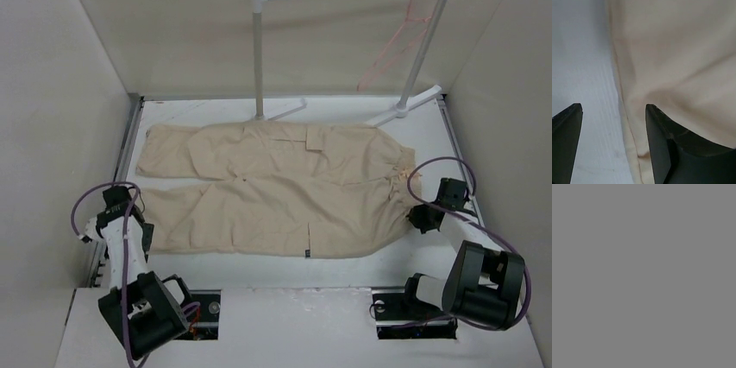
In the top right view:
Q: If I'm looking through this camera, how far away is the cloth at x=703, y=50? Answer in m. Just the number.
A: 0.192
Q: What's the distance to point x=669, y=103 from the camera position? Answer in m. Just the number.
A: 0.218
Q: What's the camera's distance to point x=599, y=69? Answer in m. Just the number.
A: 0.192
